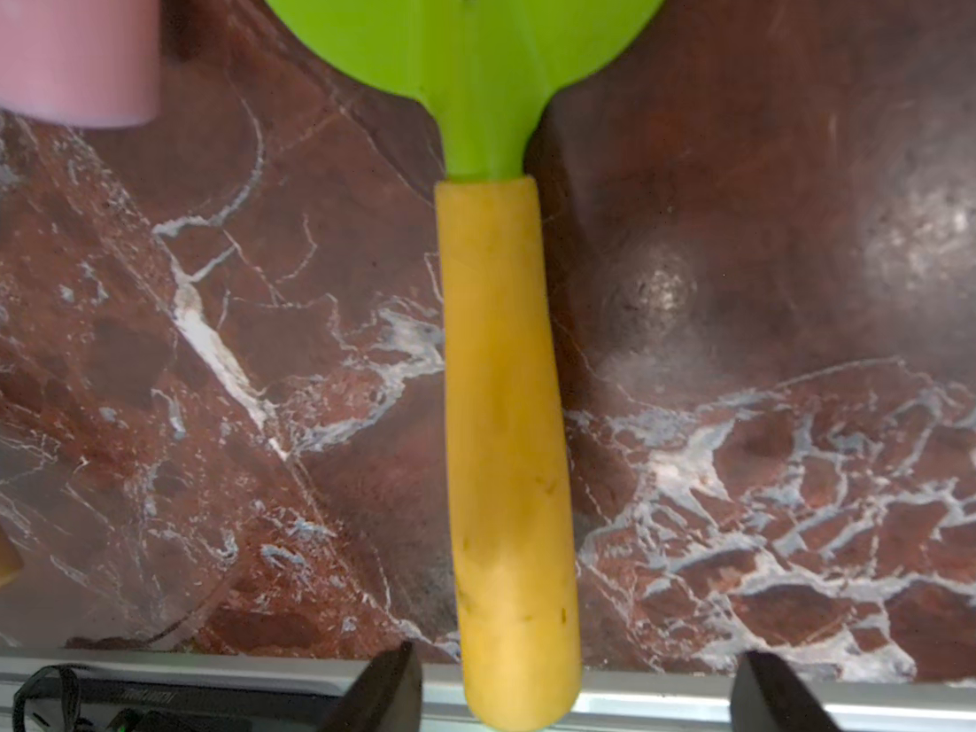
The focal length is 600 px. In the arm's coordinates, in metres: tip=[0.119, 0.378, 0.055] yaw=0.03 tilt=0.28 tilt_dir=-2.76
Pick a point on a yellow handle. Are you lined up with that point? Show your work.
Yellow handle: pixel (507, 458)
Going straight down, the gripper lands at: (632, 464)
Offset right in the image: about -0.018 m
Offset up in the image: about 0.020 m
Image right, in the arm's axes = (cos(yaw), sin(yaw)) = (cos(0.03), sin(0.03)) = (1.000, 0.030)
Image up, in the arm's axes = (-sin(yaw), cos(yaw)) = (-0.030, 1.000)
Move = offset right * image right + offset up * image up = -0.018 * (1.000, 0.030) + 0.020 * (-0.030, 1.000) = (-0.019, 0.019) m
Target = tip + move = (0.119, 0.378) + (-0.019, 0.019) = (0.100, 0.397) m
Length of the move = sqrt((-0.019)^2 + 0.019^2) = 0.027 m
Lined up (within 0.02 m)? 0.027 >= 0.02, so no
